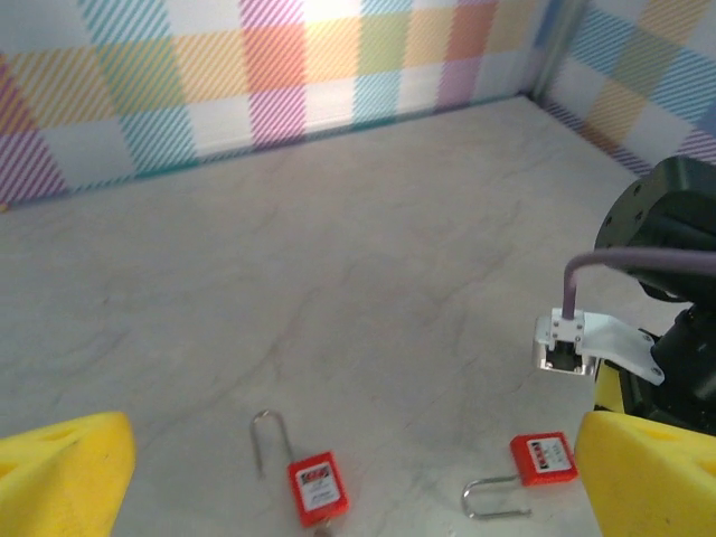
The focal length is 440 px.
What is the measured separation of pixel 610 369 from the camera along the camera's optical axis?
34.6 cm

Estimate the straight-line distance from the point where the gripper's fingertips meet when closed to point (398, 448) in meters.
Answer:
0.327

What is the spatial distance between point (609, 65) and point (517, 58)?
15.9 centimetres

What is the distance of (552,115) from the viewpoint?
90.9cm

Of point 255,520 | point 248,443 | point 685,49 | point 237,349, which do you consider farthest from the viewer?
point 685,49

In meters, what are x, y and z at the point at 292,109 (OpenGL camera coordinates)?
(-0.090, 0.246, -0.671)

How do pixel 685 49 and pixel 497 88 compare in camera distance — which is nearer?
pixel 685 49

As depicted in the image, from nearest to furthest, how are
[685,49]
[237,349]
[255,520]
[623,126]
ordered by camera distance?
[255,520], [237,349], [685,49], [623,126]

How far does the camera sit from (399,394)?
42.6 cm

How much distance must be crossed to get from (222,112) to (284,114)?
0.318ft

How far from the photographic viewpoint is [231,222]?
22.11 inches

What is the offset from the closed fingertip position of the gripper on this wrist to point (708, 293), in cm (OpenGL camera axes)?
(19.2, 2.2, -14.1)

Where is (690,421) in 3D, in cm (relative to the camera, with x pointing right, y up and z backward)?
(20.0, -8.9, -25.7)

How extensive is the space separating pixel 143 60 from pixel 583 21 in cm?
75.1

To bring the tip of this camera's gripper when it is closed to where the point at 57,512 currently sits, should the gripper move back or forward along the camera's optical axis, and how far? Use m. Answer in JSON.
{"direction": "back", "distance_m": 0.021}

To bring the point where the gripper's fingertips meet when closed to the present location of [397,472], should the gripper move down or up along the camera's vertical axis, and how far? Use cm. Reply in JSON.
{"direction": "down", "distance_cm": 14.0}

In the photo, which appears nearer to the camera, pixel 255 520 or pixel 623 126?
pixel 255 520

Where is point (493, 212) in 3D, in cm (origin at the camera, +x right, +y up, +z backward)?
(20.2, 8.2, -62.1)

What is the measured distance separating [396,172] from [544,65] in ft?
1.487

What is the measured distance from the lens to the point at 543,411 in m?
0.427

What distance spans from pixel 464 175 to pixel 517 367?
0.328 meters

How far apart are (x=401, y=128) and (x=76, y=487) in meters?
0.739

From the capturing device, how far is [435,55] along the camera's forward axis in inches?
28.89

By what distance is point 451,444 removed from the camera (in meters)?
0.398

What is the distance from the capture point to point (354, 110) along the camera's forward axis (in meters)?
0.728

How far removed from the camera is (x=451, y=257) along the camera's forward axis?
55.4 centimetres

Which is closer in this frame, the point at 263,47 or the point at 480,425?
the point at 480,425
